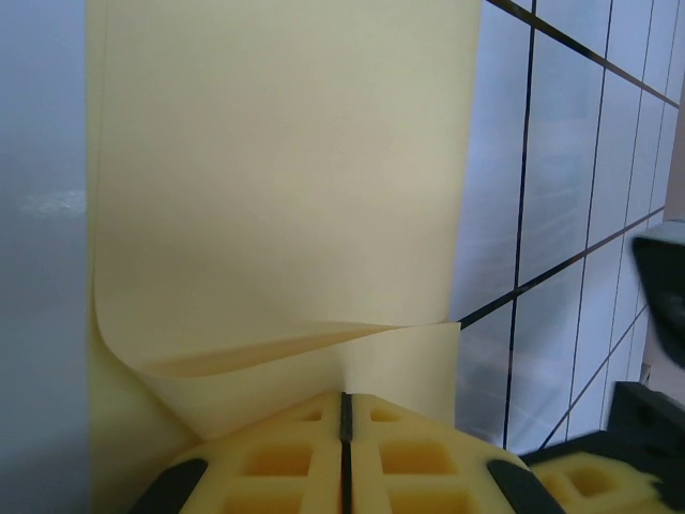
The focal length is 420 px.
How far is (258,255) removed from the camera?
0.252 ft

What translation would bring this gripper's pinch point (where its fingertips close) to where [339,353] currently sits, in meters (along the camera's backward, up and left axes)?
(-0.001, 0.013, 0.002)

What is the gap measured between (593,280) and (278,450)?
0.831 ft

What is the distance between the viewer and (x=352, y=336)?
0.320 ft

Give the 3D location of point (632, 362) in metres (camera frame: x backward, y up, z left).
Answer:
(-0.423, -0.104, -0.294)

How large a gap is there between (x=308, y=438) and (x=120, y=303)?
0.121 feet

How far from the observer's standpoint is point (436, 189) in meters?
0.117

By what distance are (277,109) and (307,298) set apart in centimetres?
3.7

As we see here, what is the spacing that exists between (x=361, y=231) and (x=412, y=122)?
3.2 cm

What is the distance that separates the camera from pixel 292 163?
80 millimetres

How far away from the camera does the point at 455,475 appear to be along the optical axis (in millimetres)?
60

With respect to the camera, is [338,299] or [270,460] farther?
[338,299]

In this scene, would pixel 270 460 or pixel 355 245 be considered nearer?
pixel 270 460

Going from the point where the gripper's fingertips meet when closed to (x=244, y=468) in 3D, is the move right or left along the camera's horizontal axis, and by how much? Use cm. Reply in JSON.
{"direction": "left", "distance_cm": 1.6}

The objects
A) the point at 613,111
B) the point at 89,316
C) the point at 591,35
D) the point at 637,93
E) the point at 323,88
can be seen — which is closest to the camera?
the point at 89,316

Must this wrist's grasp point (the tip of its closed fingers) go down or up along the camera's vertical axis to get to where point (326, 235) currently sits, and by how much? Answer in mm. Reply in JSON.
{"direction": "up", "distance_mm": 39}

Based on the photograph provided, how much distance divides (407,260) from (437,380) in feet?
0.145

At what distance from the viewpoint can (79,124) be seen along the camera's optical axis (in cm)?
5.4

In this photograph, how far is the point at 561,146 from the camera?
18.6 cm

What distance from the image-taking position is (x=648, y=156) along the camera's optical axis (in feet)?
1.110

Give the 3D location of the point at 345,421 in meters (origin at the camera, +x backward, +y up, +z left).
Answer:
(-0.077, -0.030, -0.001)

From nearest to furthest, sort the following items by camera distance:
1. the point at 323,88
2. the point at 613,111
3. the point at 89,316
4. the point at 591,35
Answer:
the point at 89,316 → the point at 323,88 → the point at 591,35 → the point at 613,111

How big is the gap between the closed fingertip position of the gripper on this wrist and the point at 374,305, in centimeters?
2.5

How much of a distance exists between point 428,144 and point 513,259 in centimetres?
7.4

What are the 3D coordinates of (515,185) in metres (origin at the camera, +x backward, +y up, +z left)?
(-0.155, 0.027, -0.064)

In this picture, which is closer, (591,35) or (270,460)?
(270,460)

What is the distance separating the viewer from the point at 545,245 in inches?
7.36
